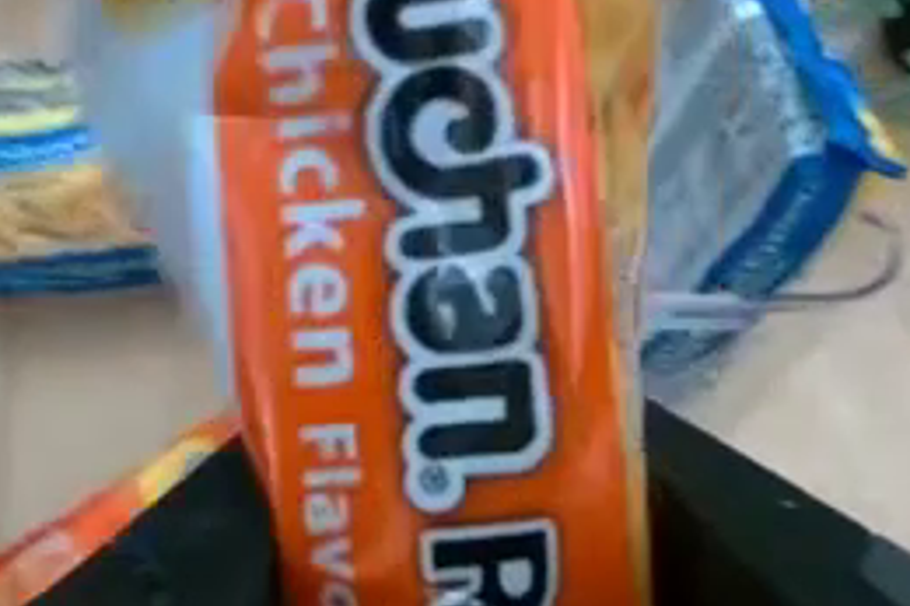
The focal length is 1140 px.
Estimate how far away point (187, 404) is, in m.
0.348
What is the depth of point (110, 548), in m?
0.074
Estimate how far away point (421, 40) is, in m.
0.073
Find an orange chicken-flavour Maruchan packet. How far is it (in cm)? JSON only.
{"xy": [369, 19], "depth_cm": 7.4}
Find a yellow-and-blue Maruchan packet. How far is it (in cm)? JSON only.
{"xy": [771, 141], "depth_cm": 29.5}
